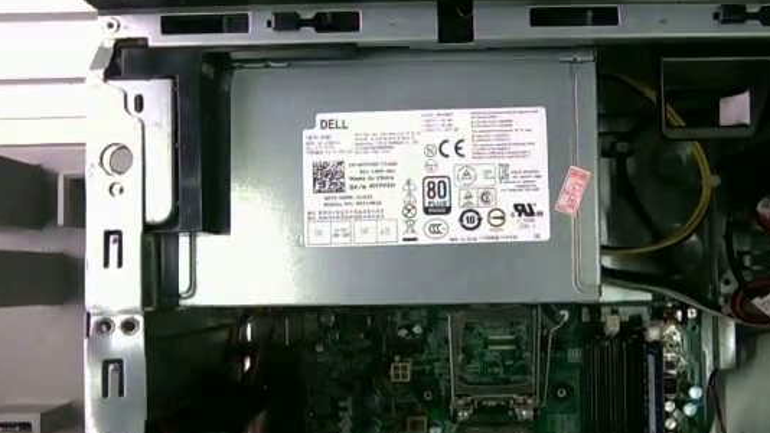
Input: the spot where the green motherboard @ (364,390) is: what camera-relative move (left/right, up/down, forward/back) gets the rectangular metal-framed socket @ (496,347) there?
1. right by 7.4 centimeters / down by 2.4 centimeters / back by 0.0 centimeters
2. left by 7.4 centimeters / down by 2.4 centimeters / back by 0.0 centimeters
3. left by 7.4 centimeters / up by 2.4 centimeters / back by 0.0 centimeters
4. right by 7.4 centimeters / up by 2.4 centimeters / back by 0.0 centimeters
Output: 2.
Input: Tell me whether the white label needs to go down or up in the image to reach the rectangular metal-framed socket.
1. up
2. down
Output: 2.
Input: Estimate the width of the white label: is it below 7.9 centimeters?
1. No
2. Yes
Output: 2.
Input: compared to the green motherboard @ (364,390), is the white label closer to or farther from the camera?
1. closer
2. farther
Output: 1.
